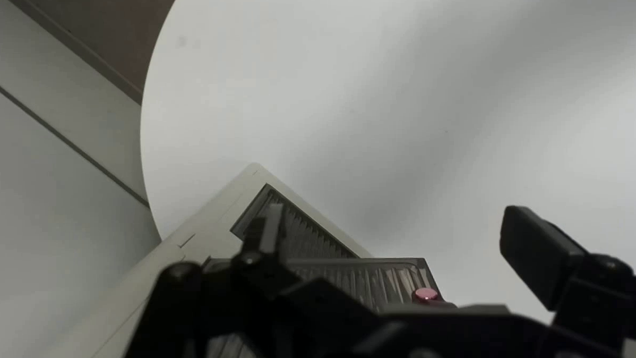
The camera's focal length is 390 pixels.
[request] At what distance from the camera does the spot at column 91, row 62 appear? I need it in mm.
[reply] Approximately 1324mm
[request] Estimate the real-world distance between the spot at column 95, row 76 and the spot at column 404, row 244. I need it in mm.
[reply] Approximately 1151mm
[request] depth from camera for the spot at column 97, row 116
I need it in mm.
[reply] Approximately 1084mm
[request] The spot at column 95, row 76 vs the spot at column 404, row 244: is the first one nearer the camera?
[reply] No
